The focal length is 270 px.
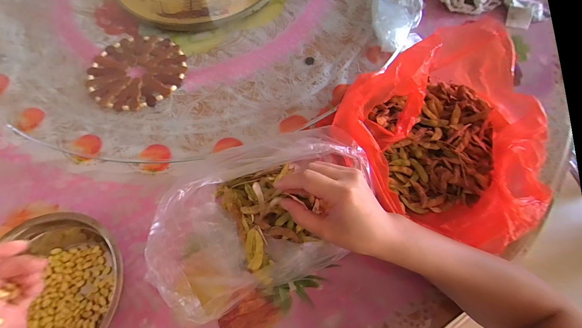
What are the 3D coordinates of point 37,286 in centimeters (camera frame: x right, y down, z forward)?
(-23.4, 11.3, 24.5)

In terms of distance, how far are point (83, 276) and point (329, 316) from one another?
0.306 m

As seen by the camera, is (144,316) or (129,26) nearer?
(144,316)

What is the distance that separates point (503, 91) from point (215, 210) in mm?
391

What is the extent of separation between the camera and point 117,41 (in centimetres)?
46.7

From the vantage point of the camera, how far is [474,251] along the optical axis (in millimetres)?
292

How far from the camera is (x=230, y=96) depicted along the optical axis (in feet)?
1.412

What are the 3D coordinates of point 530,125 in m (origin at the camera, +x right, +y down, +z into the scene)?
(0.275, -0.045, 0.305)

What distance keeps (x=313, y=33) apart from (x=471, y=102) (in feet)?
0.918

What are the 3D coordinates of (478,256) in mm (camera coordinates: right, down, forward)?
(201, 99, 284)

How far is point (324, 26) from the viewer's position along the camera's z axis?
0.482 meters

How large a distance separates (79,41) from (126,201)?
322 millimetres

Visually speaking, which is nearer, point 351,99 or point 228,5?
point 351,99

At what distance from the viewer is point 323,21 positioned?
485mm

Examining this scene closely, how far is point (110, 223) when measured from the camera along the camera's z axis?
36.0 centimetres

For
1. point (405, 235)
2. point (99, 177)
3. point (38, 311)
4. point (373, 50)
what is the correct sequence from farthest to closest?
point (373, 50)
point (99, 177)
point (38, 311)
point (405, 235)

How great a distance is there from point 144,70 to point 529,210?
1.882ft

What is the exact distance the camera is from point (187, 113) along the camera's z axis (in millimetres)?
418

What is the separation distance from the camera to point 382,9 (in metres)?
0.486

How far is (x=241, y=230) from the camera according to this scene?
13.20 inches

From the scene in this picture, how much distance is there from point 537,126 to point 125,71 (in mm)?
584

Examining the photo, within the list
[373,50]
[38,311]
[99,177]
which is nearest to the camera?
[38,311]

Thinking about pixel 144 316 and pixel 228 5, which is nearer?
pixel 144 316
